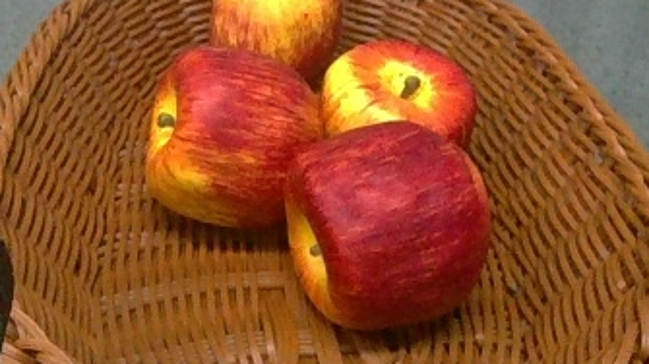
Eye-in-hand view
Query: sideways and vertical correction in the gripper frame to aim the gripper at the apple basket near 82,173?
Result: left by 81 mm; down by 127 mm
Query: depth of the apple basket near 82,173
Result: 329 mm
